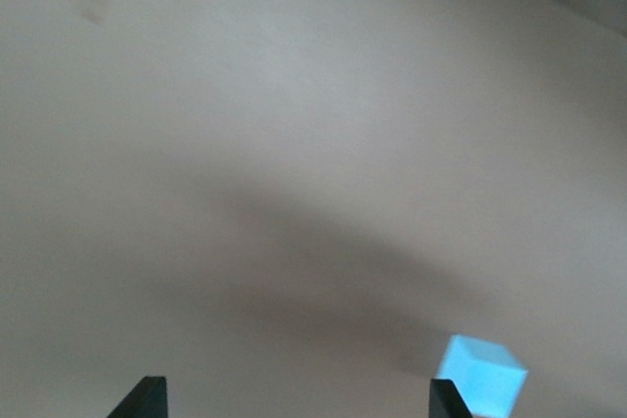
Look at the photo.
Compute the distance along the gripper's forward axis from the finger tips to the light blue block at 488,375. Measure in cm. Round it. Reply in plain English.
29 cm forward.
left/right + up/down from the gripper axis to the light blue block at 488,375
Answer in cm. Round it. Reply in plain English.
Go 18 cm to the right and 13 cm down.
